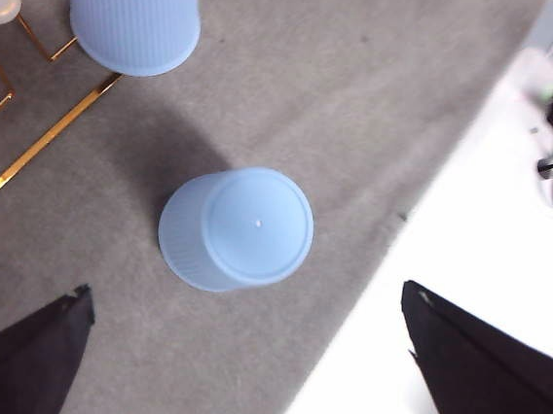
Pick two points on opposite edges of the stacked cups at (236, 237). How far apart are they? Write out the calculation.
Actual span ≈ 5.7 cm
Edge pixels: (226, 171), (244, 287)
Span in pixels = √((244 − 226)² + (287 − 171)²) = 117 px
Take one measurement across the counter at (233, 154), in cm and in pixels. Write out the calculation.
Actual span ≈ 25.4 cm
Edge pixels: (122, 80), (384, 255)
Span in pixels = √((384 − 122)² + (255 − 80)²) = 315 px
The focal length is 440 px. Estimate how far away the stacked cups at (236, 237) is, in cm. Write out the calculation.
Depth = focal length × actual span ÷ span in pixels = 440 × 5.7 ÷ 117 = 21.4 cm
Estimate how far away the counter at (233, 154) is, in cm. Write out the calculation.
Depth = focal length × actual span ÷ span in pixels = 440 × 25.4 ÷ 315 = 35.5 cm
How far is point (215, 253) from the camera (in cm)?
20.7
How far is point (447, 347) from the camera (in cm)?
9.7
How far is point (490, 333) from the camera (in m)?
0.091
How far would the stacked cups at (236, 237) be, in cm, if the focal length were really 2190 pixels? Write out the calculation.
Depth = focal length × actual span ÷ span in pixels = 2190 × 5.7 ÷ 117 = 106.7 cm
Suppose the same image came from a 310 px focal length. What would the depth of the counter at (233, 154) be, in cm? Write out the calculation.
Depth = focal length × actual span ÷ span in pixels = 310 × 25.4 ÷ 315 = 25.0 cm
